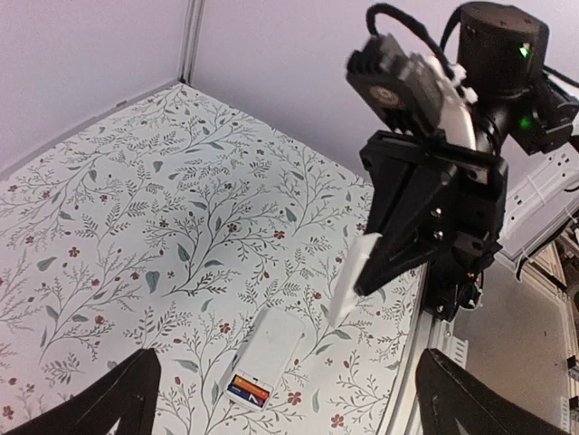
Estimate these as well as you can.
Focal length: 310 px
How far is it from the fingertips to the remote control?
roughly 27.7 centimetres
